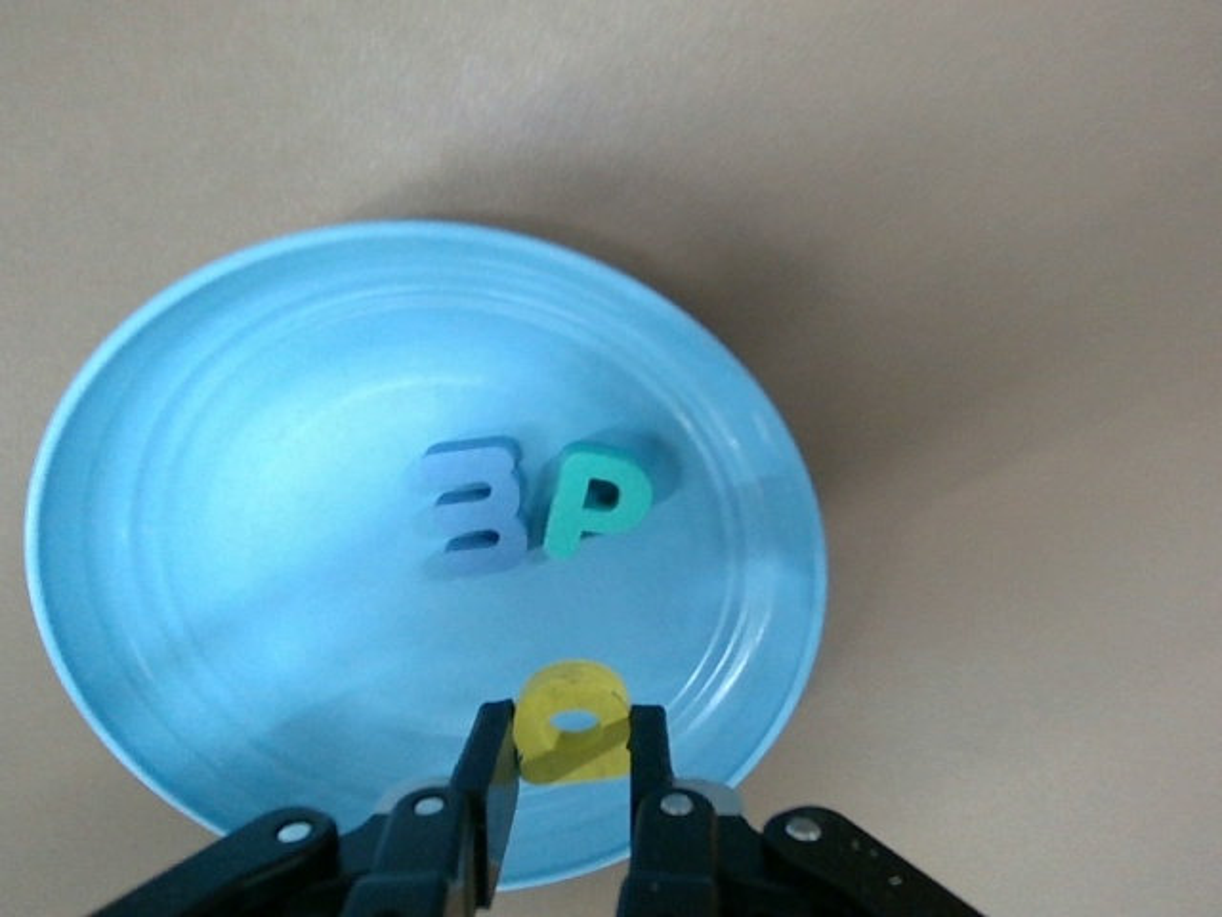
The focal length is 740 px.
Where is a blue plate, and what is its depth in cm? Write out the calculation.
Location: (231, 419)
Edges: (27, 561), (808, 476)
Apparent size = √((808 - 27)² + (561 - 476)²) = 786 px
Real size ≈ 18.5 cm
Distance from the camera = focal length × real size / apparent size = 740 × 18.5 / 786 = 17.4 cm
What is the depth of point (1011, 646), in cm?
23.6
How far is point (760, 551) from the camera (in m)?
0.198
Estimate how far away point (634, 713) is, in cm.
15.3
